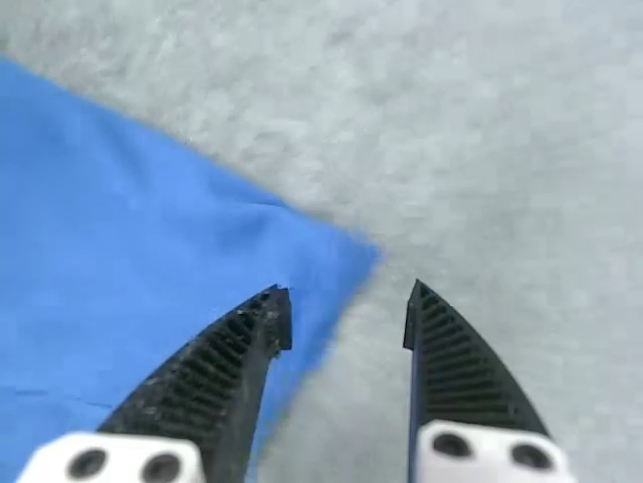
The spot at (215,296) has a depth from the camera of 22.3 centimeters.
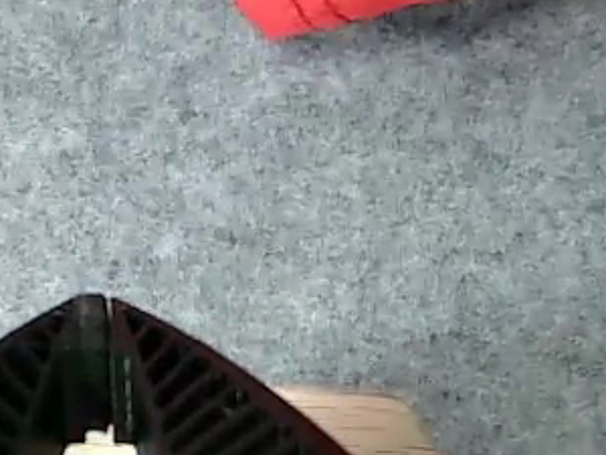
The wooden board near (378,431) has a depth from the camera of 22.8 centimeters.
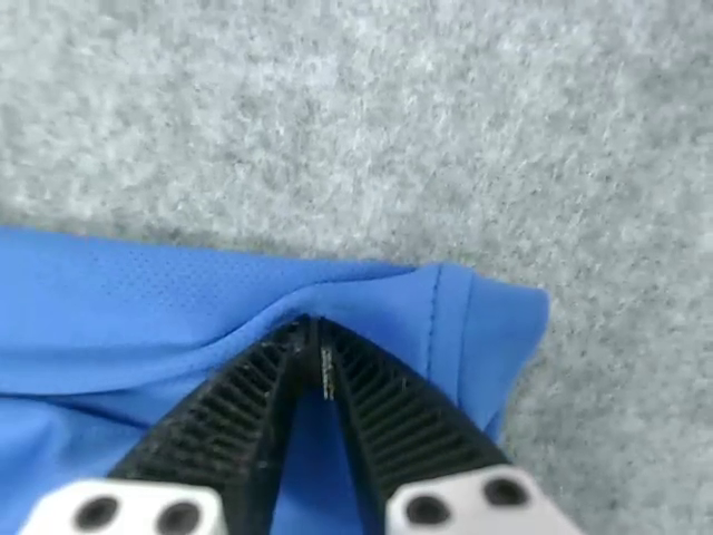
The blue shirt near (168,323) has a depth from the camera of 13.2 centimeters.
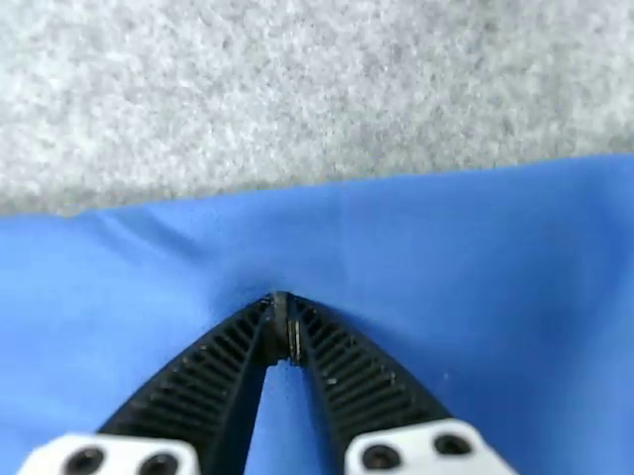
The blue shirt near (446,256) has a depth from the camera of 12.4 centimeters.
